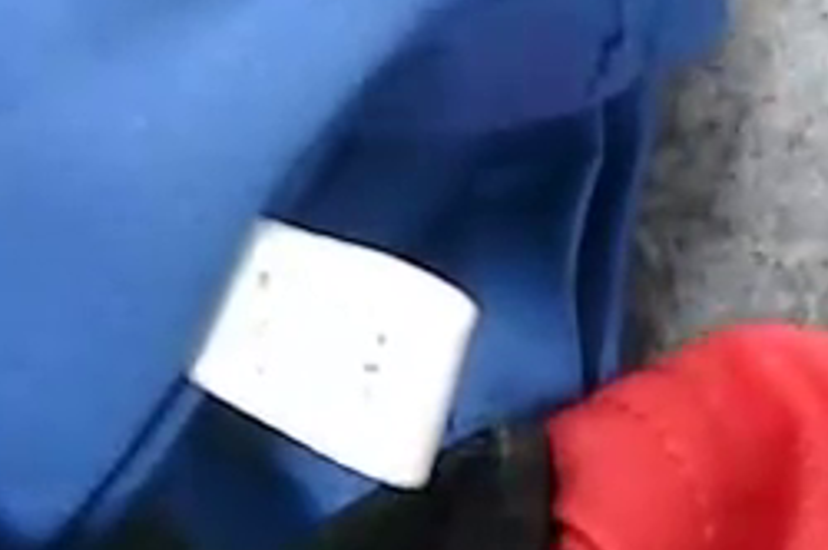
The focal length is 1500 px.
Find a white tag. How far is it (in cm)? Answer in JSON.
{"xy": [336, 356], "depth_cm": 9.2}
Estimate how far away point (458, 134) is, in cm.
11.1
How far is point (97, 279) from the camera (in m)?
0.093
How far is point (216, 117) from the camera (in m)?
0.090
